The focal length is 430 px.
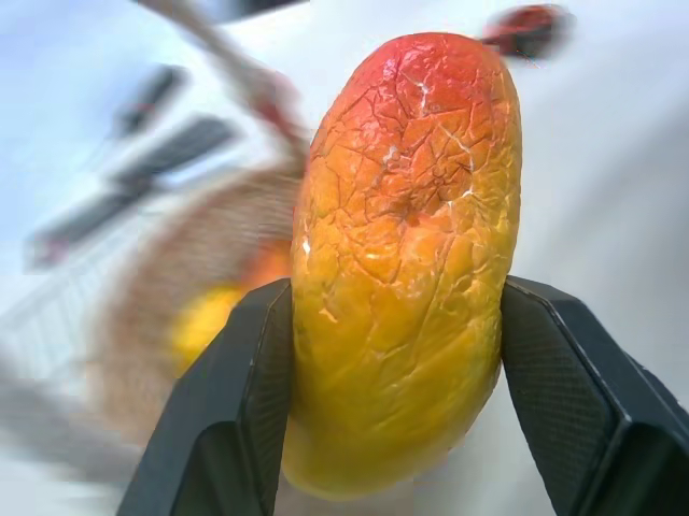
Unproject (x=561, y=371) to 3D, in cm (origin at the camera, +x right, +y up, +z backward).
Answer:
(3.5, -1.8, -6.9)

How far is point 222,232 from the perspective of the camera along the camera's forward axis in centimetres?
29.3

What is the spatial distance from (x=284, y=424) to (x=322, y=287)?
0.087ft

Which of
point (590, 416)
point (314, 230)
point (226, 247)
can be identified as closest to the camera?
point (590, 416)

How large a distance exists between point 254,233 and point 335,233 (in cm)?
21.3

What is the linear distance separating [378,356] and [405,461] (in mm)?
22

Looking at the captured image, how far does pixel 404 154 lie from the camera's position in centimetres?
8.5

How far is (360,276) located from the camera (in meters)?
0.079

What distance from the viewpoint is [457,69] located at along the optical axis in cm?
8.6

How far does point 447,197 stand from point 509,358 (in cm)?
3.4

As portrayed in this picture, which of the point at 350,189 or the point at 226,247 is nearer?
the point at 350,189

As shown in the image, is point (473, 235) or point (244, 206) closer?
point (473, 235)

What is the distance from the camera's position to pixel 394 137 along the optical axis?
85 mm

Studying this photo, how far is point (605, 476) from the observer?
0.061 metres

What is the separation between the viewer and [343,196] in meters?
0.084

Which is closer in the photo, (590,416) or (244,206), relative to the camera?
(590,416)

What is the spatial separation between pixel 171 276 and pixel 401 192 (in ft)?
0.764

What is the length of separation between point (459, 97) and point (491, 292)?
4.0cm

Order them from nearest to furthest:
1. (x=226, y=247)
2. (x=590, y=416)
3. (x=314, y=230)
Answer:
(x=590, y=416)
(x=314, y=230)
(x=226, y=247)

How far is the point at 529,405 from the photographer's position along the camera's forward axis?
8.0 centimetres

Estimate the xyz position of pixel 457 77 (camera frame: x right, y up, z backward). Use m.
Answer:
(0.023, 0.037, -0.086)

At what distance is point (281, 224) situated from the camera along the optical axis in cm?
28.6

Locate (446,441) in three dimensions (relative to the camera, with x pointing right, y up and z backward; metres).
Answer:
(0.019, -0.034, -0.080)
